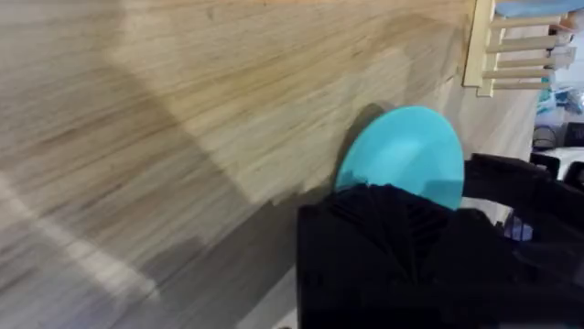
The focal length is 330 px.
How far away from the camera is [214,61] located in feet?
0.404

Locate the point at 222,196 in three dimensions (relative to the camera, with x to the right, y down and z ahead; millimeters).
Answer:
(-28, 13, 136)

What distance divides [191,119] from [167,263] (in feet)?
0.175

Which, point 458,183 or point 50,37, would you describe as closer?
point 50,37

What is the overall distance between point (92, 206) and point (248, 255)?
73mm

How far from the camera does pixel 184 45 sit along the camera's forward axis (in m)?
0.113

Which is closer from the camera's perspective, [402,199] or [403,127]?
[402,199]

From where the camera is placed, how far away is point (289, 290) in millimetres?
182

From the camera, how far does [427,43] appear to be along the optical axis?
0.891 feet

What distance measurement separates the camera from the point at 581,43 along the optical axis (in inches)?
79.74

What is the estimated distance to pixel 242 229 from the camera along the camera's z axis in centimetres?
14.7

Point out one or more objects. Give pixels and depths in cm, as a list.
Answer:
- dish rack (516, 47): 34.0 cm

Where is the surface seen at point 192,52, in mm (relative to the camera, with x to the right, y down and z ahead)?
(-34, -39, 116)

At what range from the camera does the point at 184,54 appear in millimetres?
114

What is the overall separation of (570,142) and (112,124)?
258.3 centimetres

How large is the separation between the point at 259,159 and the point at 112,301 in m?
0.076

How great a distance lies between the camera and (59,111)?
8.9 centimetres

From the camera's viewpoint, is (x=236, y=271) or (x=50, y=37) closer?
(x=50, y=37)
